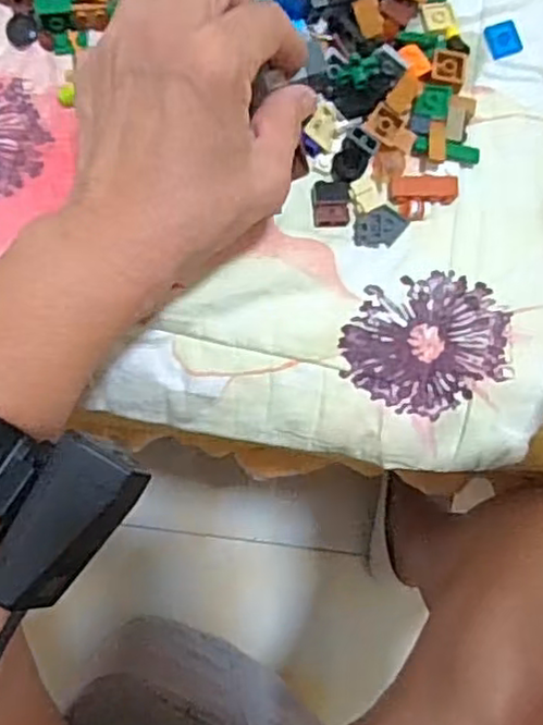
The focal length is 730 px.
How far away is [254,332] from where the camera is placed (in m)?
0.35

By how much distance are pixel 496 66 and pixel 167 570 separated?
58.6 centimetres

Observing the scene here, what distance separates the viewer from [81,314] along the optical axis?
278mm

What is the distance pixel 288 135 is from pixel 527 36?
151 millimetres

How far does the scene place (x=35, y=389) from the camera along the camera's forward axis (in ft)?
0.89

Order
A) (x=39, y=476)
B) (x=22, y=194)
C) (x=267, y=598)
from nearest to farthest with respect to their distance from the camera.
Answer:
(x=39, y=476), (x=22, y=194), (x=267, y=598)

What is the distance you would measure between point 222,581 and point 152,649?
0.18 metres

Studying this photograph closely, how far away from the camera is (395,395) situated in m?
0.36

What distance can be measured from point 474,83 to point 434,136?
0.129ft

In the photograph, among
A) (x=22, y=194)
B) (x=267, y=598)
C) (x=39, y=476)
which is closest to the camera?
(x=39, y=476)

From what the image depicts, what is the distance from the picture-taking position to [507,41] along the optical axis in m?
0.38

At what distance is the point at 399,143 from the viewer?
0.36 meters

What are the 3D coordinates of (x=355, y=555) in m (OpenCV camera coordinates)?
(0.093, 0.216, 0.792)

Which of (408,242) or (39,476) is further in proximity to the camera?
(408,242)

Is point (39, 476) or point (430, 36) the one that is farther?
point (430, 36)

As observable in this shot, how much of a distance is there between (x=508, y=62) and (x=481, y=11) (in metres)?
0.03

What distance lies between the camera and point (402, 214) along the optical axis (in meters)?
0.36

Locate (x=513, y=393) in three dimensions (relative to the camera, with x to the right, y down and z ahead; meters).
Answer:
(0.117, 0.017, 0.352)

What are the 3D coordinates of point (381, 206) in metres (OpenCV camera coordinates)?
(0.053, -0.073, 0.360)

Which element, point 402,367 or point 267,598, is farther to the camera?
point 267,598

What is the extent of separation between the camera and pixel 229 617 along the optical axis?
77.8 centimetres

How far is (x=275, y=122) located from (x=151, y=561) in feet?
1.85

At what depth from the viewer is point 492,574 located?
1.213 ft
